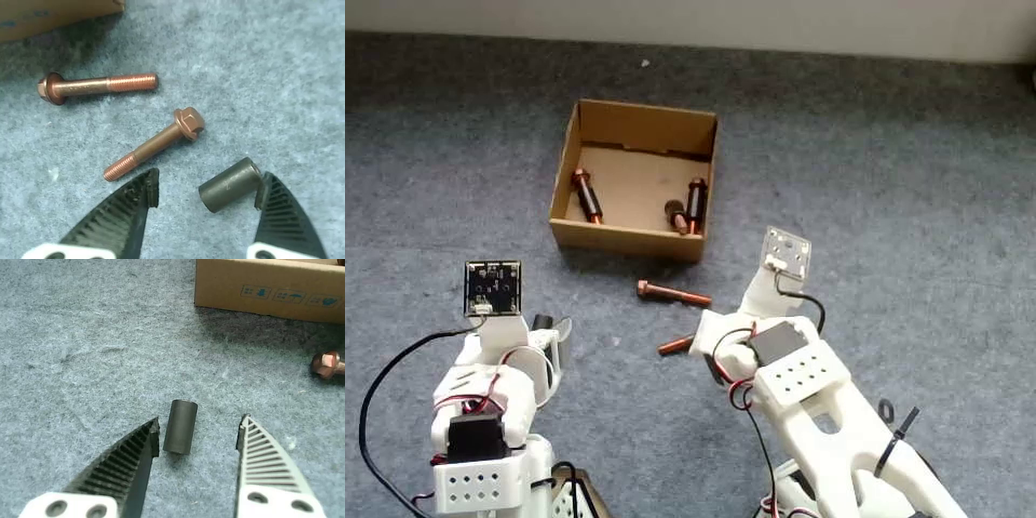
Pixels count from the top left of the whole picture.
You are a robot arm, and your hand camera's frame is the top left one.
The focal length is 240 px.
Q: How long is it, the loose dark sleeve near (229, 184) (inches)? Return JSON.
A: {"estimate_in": 1.4}
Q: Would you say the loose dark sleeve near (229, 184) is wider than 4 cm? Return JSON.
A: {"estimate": false}
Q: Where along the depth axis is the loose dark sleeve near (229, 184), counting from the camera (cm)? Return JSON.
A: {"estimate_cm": 13.0}
